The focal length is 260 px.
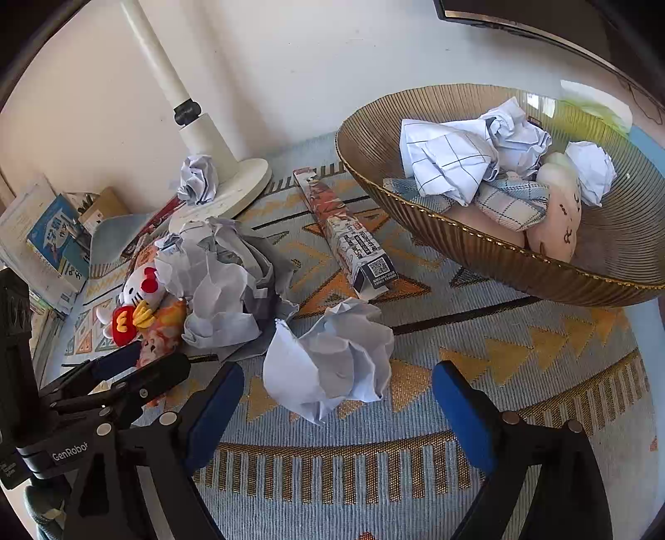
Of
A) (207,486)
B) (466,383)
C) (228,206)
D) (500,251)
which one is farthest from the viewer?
(228,206)

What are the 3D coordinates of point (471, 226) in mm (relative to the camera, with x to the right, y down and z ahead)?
(63, -31, 103)

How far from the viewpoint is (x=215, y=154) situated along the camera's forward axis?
0.268 m

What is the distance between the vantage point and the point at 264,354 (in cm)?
15.0

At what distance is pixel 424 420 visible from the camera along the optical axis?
10.5 centimetres

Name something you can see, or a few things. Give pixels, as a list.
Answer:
- bowl [415, 232]

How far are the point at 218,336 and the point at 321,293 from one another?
0.072 m

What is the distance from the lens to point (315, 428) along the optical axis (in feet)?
0.383

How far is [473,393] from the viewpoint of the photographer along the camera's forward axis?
79 mm

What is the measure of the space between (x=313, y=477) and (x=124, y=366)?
18.0 cm

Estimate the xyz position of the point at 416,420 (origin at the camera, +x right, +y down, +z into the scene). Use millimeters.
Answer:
(38, 59, 106)

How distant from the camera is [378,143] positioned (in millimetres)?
183

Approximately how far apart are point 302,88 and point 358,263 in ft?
0.970

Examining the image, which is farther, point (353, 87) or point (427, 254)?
point (353, 87)

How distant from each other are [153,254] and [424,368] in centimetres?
30.4

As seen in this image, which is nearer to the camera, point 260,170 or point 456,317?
point 456,317

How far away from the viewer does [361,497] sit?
0.090m

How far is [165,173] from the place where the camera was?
34.6 centimetres
